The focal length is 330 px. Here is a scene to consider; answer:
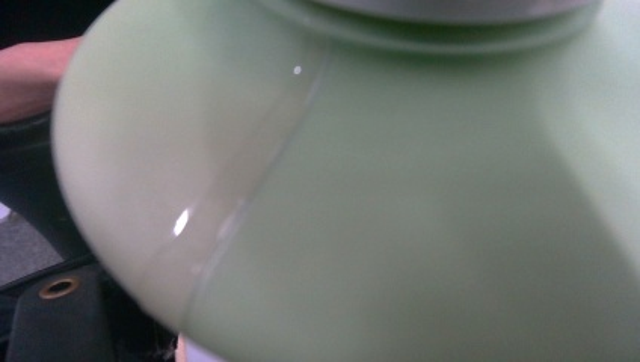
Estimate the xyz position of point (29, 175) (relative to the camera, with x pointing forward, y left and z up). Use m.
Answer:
(0.294, 0.262, 0.004)

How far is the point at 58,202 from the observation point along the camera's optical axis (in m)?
0.338

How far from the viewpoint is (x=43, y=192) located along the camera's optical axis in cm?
31.9

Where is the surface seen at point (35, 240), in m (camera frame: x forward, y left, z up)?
(0.941, 0.820, -0.174)

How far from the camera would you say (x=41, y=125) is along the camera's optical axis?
0.859ft

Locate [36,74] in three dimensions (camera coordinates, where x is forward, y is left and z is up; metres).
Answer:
(0.231, 0.201, 0.075)

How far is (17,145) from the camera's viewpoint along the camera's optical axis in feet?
0.861

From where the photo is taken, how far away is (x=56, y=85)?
0.781 ft

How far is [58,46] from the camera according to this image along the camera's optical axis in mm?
237

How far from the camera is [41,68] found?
231mm

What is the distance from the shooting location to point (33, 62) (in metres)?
0.230

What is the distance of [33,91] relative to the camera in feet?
0.779
